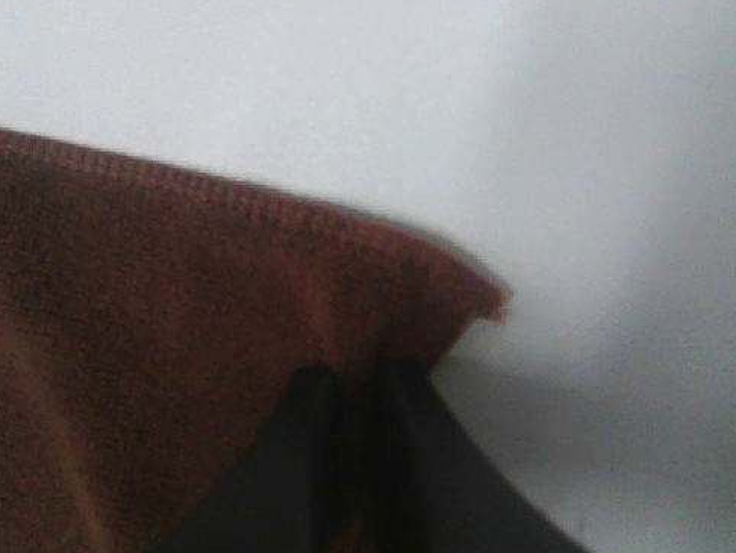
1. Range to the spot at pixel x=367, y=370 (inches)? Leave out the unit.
4.7
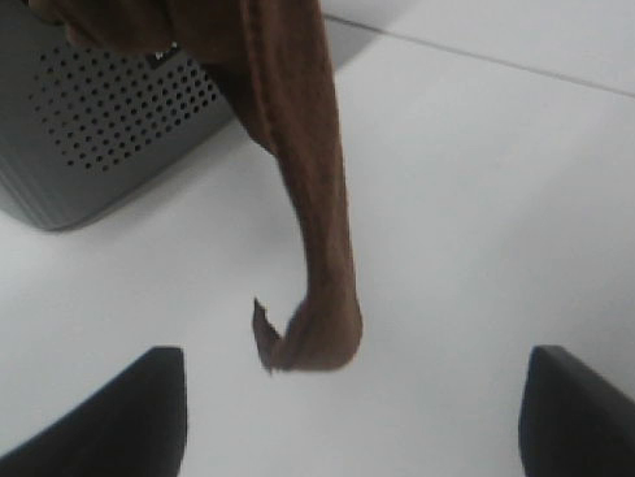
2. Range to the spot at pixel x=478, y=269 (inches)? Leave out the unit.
13.0
